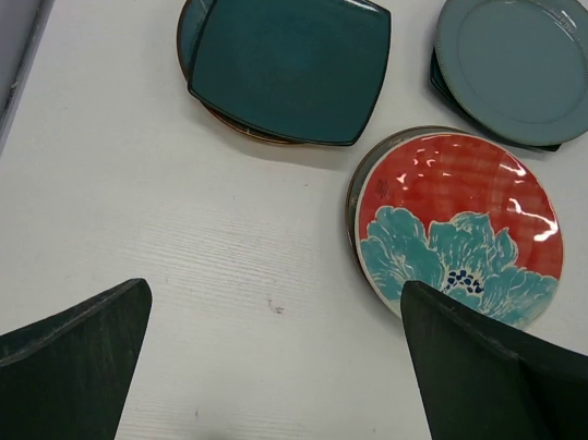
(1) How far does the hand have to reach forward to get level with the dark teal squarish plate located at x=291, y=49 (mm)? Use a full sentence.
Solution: The remaining forward travel before the fingers are even with the dark teal squarish plate located at x=291, y=49 is 328 millimeters.
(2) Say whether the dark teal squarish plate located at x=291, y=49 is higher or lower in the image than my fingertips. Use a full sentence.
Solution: In the image, the dark teal squarish plate located at x=291, y=49 appears higher than the fingertips.
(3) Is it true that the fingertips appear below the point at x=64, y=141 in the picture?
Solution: Yes.
